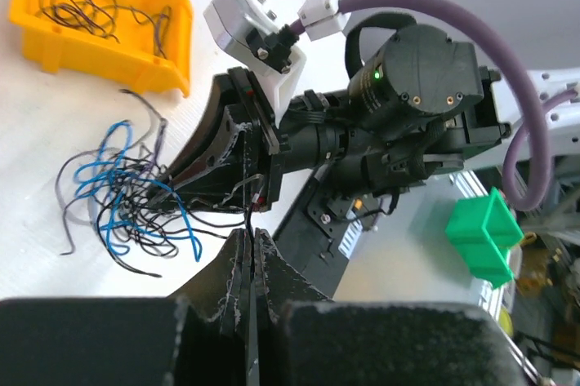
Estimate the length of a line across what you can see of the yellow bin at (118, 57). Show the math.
Actual span ≈ 16.8 cm
Edges: (22, 45), (189, 45)
Apparent span = 189 − 22 = 167 px
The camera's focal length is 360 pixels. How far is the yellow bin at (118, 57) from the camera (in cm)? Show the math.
Depth = focal length × actual span ÷ apparent span = 360 × 16.8 ÷ 167 = 36.2 cm
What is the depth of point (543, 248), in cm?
276.2
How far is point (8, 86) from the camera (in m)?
0.34
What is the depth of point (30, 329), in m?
0.03
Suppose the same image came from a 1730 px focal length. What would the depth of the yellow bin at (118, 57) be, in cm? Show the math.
Depth = focal length × actual span ÷ apparent span = 1730 × 16.8 ÷ 167 = 174.0 cm
